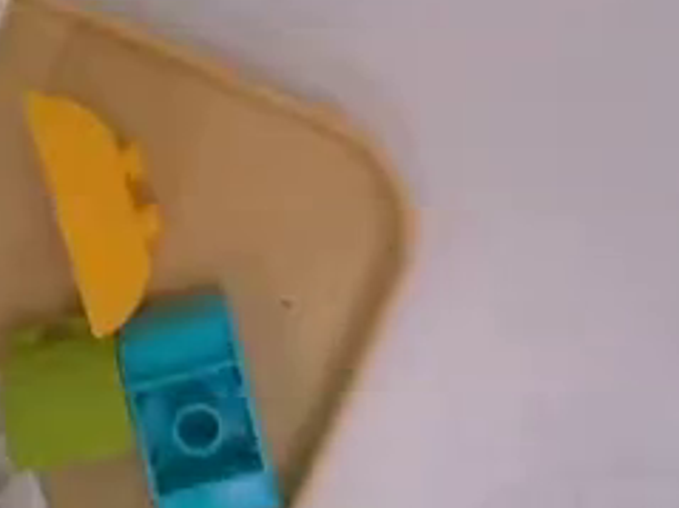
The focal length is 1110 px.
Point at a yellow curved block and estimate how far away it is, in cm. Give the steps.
Position in the image: (95, 208)
Endpoints: (73, 101), (134, 310)
Span in pixels = sqrt((134 - 73)^2 + (310 - 101)^2) = 218 px
Physical span ≈ 5.6 cm
Distance = focal length * physical span / span in pixels = 1110 * 5.6 / 218 = 28.5 cm
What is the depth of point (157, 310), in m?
0.311
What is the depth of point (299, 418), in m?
0.317
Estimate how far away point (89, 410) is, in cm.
28.9
